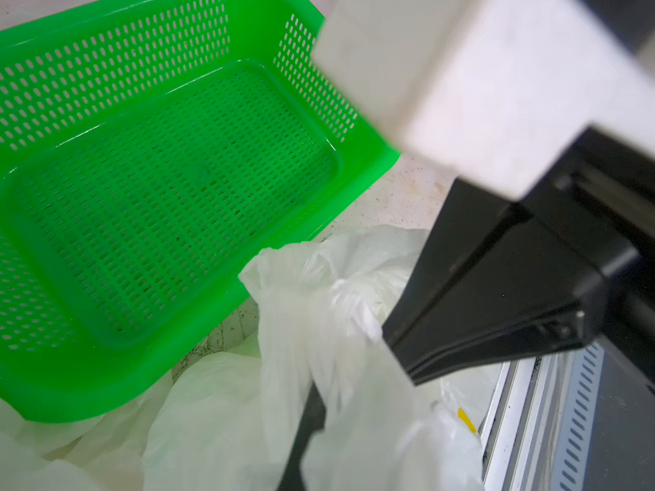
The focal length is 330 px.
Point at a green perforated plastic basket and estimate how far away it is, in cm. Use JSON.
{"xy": [129, 140], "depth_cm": 34.4}
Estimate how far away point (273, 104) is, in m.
0.415
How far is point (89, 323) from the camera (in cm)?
27.8
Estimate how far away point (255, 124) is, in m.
0.397
